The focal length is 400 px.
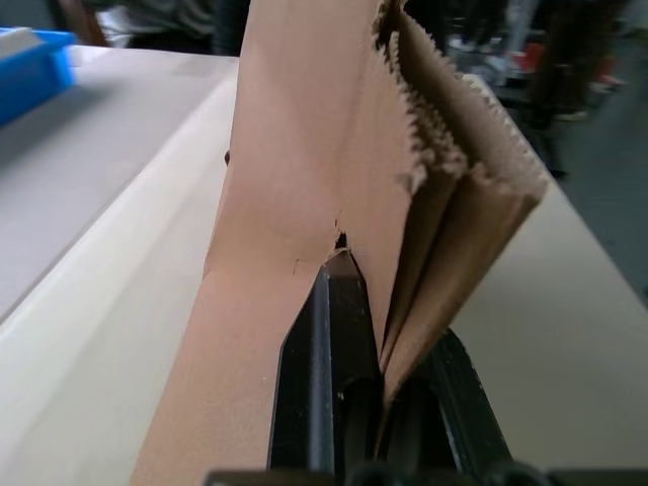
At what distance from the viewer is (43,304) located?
0.23 metres

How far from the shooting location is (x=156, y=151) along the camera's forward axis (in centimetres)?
36.8

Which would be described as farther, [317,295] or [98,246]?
[98,246]

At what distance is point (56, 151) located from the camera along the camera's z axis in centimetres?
36.3

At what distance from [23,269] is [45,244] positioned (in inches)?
0.98

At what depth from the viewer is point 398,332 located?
62mm

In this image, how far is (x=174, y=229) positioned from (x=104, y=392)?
4.84 inches

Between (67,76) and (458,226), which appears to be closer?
(458,226)

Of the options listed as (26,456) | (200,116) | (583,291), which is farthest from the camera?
(200,116)

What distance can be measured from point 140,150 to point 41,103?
0.602 feet

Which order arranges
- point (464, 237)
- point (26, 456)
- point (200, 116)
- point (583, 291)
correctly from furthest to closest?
point (200, 116) > point (583, 291) > point (26, 456) > point (464, 237)

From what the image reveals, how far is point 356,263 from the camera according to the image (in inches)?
3.23

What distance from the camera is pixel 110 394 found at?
0.607 feet

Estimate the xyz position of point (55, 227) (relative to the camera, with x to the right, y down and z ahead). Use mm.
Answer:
(-184, -15, 278)

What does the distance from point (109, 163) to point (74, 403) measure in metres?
0.23

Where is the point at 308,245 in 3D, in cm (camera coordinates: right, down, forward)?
(-0.4, -0.1, 12.6)

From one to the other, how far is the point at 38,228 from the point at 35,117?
20.9cm

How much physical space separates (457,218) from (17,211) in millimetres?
334

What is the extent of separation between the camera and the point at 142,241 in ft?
0.88

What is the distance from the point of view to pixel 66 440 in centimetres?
16.9

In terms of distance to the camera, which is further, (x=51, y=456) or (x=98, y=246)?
(x=98, y=246)

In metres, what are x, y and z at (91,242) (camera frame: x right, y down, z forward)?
(-0.151, -0.004, 0.266)

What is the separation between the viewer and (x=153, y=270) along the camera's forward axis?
24.8 cm
